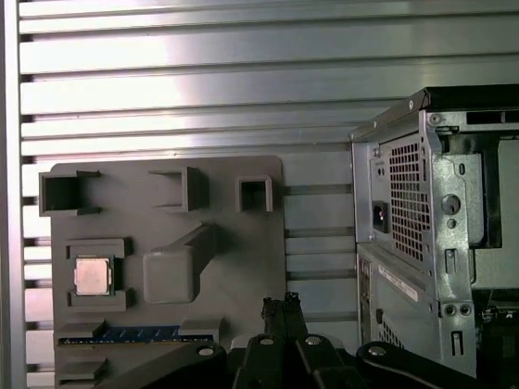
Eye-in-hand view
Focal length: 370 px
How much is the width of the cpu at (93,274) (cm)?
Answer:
around 3.3 centimeters
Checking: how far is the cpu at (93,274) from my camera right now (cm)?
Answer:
around 32.8 centimeters
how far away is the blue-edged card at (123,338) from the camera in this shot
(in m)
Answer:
around 0.318 meters
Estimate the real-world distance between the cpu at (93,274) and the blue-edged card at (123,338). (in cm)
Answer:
around 6.3 centimeters
